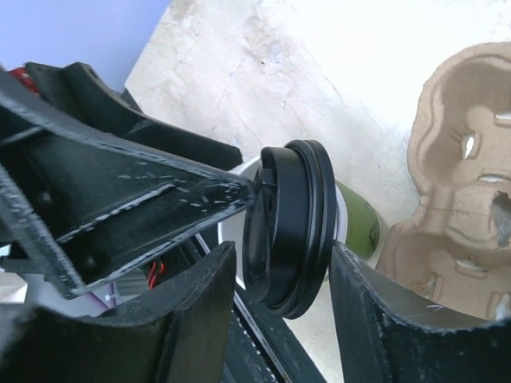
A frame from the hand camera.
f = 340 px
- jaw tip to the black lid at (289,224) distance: 16 millimeters
